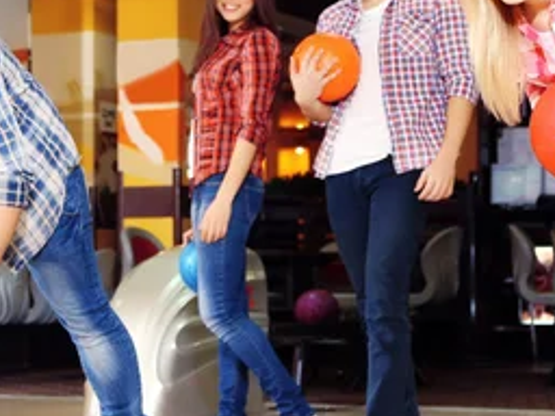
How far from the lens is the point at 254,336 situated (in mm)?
4601

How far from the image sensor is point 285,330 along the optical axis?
8.06 metres

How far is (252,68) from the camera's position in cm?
449

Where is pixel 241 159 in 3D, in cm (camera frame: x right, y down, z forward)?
(-10, -14, 439)

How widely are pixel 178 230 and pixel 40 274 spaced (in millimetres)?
6892

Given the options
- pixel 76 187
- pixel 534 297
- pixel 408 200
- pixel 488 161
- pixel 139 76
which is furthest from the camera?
pixel 488 161

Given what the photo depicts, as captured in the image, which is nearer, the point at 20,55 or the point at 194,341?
the point at 194,341

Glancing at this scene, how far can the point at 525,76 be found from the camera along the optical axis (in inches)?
117

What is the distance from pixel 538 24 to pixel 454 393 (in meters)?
5.13

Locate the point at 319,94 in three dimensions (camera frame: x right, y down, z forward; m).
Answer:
(0.11, -0.30, 4.16)

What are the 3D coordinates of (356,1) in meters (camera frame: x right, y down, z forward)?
(0.22, -0.58, 4.39)

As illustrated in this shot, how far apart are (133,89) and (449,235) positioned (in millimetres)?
2617

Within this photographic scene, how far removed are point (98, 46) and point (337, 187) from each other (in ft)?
25.0

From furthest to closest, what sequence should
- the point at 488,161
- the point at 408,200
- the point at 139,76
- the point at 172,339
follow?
the point at 488,161 → the point at 139,76 → the point at 172,339 → the point at 408,200

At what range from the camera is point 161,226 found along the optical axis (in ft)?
34.1

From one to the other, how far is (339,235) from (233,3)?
0.79 metres

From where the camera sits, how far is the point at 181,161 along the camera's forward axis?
10453mm

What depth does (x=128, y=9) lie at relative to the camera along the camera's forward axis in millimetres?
10499

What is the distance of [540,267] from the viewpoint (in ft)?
29.7

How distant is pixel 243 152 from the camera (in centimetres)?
439

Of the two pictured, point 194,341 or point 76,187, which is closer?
point 76,187

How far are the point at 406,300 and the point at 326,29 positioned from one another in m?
0.83

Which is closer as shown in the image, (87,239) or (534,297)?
(87,239)
